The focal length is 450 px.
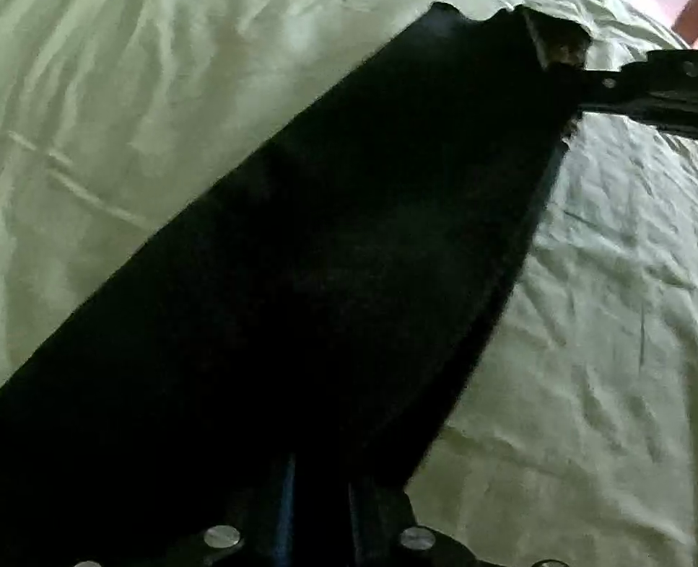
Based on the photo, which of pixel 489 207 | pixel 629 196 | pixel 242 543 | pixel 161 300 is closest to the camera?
pixel 242 543

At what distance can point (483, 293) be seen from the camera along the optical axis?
17.3 centimetres

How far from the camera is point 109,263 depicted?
0.567 ft

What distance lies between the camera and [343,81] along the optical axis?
0.726ft

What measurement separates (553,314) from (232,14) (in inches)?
10.48

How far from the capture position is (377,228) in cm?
18.0

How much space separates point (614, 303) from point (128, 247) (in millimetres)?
237

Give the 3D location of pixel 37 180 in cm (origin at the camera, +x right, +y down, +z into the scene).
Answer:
(-15.7, -5.8, 18.4)

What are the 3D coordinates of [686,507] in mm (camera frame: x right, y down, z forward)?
(183, 110, 163)

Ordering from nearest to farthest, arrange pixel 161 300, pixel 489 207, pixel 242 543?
pixel 242 543 → pixel 161 300 → pixel 489 207

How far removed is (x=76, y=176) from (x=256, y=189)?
0.096 metres

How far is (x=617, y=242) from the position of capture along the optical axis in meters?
0.223

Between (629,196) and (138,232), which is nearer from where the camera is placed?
(138,232)

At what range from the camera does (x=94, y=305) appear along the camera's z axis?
0.484 ft

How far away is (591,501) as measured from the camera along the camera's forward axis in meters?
0.159

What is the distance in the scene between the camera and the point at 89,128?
0.199 m

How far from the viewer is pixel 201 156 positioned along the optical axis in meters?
0.198

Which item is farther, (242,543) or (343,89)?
(343,89)

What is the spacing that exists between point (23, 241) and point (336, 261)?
15.0cm

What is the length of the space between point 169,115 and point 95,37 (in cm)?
10.9

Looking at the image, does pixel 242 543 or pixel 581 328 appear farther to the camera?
pixel 581 328

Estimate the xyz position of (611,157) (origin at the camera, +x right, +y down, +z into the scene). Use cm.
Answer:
(18.0, -9.0, 25.9)

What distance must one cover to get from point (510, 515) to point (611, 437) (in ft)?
0.212
